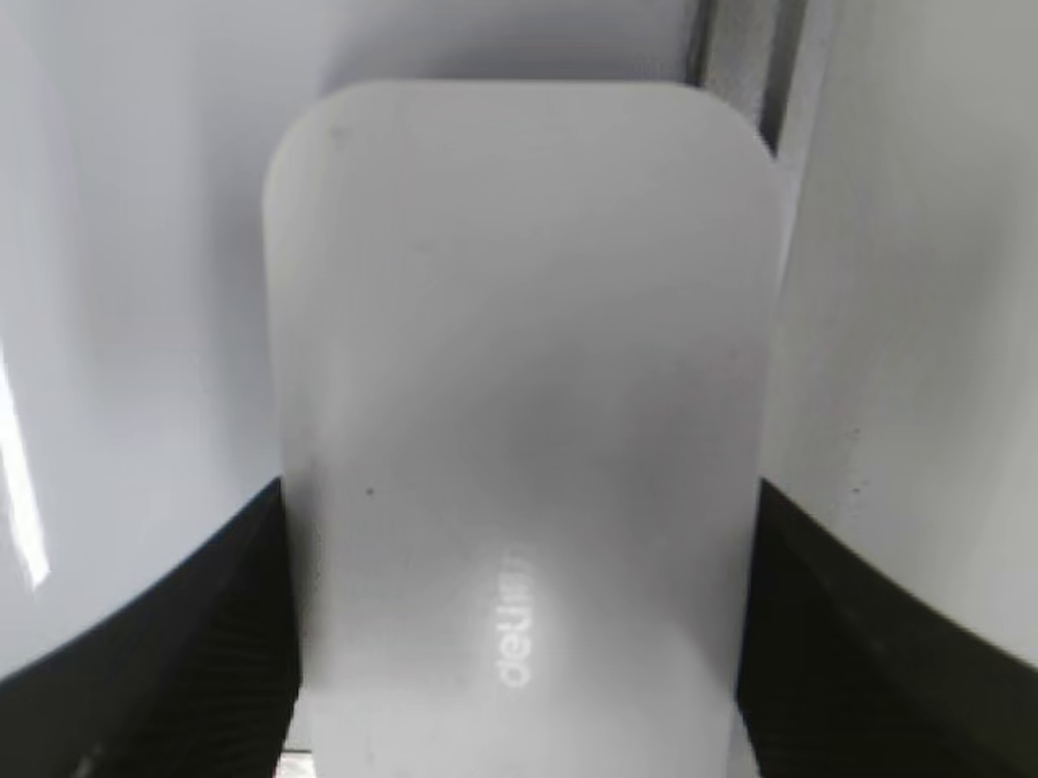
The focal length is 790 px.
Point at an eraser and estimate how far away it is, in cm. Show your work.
Pixel: (519, 438)
Opposite edges: (283, 429), (759, 429)
Size in the image = 759 - 283 = 476 px
Physical size: about 5.9 cm
Depth = focal length * physical size / size in the image = 790 * 5.9 / 476 = 9.8 cm
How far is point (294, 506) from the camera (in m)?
0.103
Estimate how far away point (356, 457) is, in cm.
9.9
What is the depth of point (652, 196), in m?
0.092
